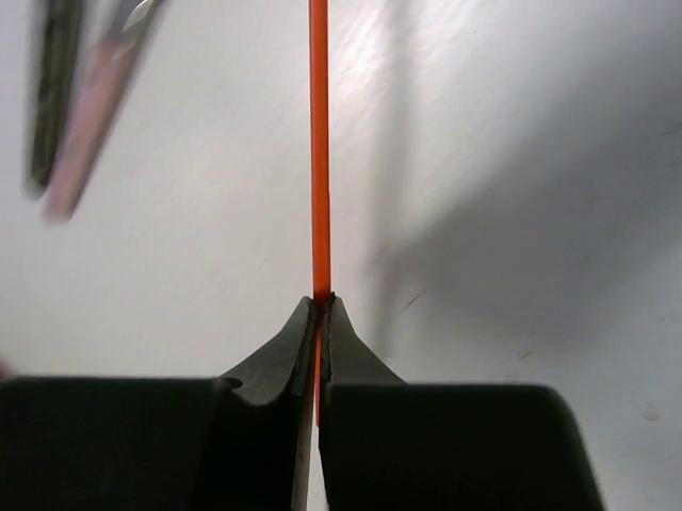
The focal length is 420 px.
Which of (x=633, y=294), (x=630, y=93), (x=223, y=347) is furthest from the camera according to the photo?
(x=223, y=347)

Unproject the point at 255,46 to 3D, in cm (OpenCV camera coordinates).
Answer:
(-3.4, -8.5, 16.3)

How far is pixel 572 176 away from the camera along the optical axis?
143mm

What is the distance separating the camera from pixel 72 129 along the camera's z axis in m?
0.217

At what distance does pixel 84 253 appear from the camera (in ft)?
0.862

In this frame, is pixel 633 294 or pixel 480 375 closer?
pixel 633 294

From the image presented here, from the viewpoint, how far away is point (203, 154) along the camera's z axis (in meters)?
0.195

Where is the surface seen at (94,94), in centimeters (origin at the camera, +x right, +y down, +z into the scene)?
(-12.1, -8.2, 20.2)

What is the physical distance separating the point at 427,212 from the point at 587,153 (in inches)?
2.30

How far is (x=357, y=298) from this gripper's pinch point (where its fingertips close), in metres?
0.052

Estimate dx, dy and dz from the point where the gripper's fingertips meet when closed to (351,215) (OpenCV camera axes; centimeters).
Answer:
(1.1, -3.7, 3.2)

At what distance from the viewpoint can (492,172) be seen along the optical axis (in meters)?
0.152

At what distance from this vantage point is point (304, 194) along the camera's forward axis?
18.5cm

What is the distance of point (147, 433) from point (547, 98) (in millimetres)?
148

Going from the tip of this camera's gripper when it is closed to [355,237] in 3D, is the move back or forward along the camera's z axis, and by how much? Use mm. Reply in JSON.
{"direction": "forward", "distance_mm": 36}

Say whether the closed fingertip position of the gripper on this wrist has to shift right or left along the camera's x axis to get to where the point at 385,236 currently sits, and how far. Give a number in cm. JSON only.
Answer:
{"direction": "right", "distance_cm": 2.5}

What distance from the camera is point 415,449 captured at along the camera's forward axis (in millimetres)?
31

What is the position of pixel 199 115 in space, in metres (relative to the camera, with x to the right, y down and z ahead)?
(-0.064, -0.066, 0.187)

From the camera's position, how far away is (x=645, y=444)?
0.585 feet

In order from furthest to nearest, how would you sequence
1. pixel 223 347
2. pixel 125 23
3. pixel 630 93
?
1. pixel 223 347
2. pixel 125 23
3. pixel 630 93

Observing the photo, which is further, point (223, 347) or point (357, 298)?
point (223, 347)

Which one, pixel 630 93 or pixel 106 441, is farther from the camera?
pixel 630 93

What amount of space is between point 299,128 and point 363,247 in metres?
0.057

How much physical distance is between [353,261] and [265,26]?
0.102m

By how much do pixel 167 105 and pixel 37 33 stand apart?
0.077 m

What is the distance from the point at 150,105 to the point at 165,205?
50mm

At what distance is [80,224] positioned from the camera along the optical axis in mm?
251
